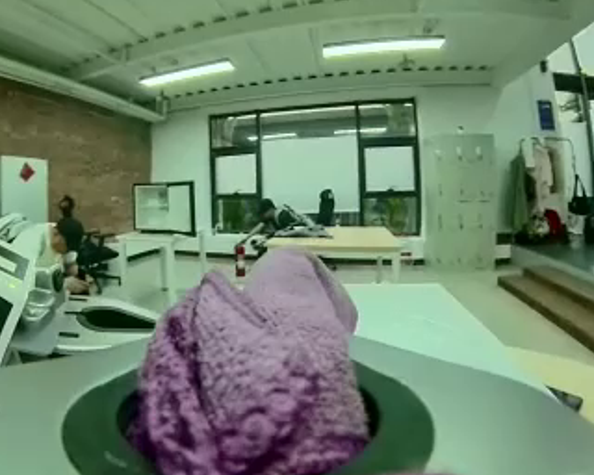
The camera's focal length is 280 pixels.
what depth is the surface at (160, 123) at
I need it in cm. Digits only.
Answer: 459.5
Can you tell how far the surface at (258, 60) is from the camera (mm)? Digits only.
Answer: 3224
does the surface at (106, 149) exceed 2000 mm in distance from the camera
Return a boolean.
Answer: True
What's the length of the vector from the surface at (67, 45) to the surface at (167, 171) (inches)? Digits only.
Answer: 112.8
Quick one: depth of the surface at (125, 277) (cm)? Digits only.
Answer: 239.3
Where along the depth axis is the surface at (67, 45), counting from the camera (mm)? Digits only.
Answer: 2071
